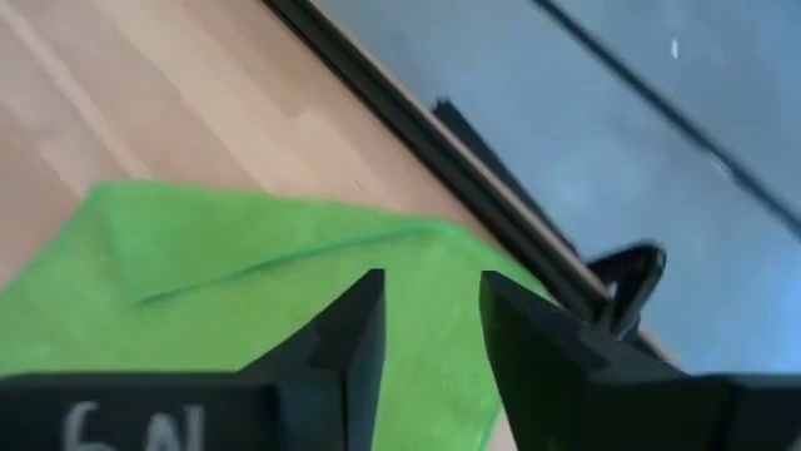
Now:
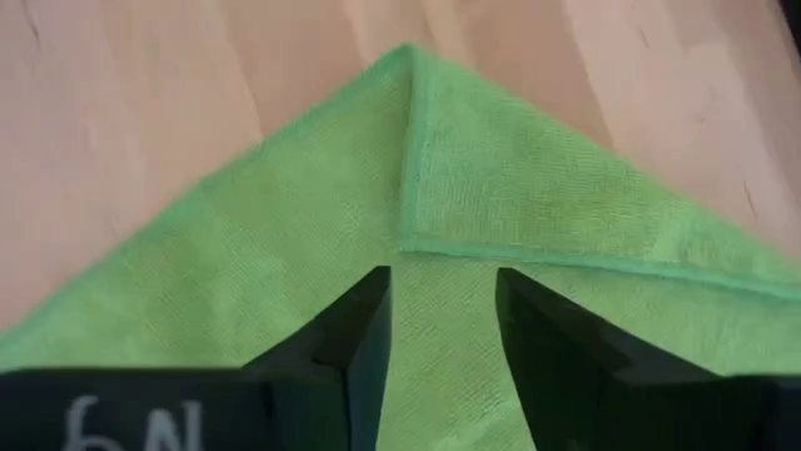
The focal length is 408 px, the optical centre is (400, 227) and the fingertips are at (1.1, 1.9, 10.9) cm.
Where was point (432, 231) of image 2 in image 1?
[150, 283]
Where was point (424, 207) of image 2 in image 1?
[142, 270]
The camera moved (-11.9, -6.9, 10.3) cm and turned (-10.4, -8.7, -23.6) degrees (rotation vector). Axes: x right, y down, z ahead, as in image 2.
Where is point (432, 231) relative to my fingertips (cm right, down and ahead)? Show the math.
Match in image 1: (150, 283)
Lens distortion: small
Corrected for the turn = (150, 283) rotated by (10.4, 8.7, 23.6) degrees = (238, 123)
Parallax in x = 238 − 432 = -194 px
Pixels from centre = 238 − 400 = -162 px
Depth = (focal length × move right − pixels from centre × move ahead) ÷ parallax = (408 × (-11.9) − (-162) × 10.3) ÷ (-194) = (-4855.2 − (-1668.6)) ÷ (-194) = -3186.6 ÷ (-194) = 16.4 cm
Right of the camera = (x − centre x) × depth ÷ focal length = (432 − 400) × 16.4 ÷ 408 = 1.3 cm
Down from the camera = (y − centre y) × depth ÷ focal length = (231 − 227) × 16.4 ÷ 408 = 0.2 cm
Offset = (right, down, depth) − fingertips = (1.3, 0.2, 16.4) − (1.1, 1.9, 10.9) = (0.2, -1.7, 5.5) cm
Between the fingers? no
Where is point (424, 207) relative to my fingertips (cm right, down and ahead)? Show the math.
Match in image 1: (142, 270)
Lens distortion: small
Corrected for the turn = (142, 270) rotated by (10.4, 8.7, 23.6) degrees = (235, 109)
Parallax in x = 235 − 424 = -189 px
Pixels from centre = 235 − 400 = -165 px
Depth = (focal length × move right − pixels from centre × move ahead) ÷ parallax = (408 × (-11.9) − (-165) × 10.3) ÷ (-189) = (-4855.2 − (-1699.5)) ÷ (-189) = -3155.7 ÷ (-189) = 16.7 cm
Right of the camera = (x − centre x) × depth ÷ focal length = (424 − 400) × 16.7 ÷ 408 = 1.0 cm
Down from the camera = (y − centre y) × depth ÷ focal length = (207 − 227) × 16.7 ÷ 408 = -0.8 cm
Offset = (right, down, depth) − fingertips = (1.0, -0.8, 16.7) − (1.1, 1.9, 10.9) = (-0.1, -2.7, 5.8) cm
Between the fingers? no
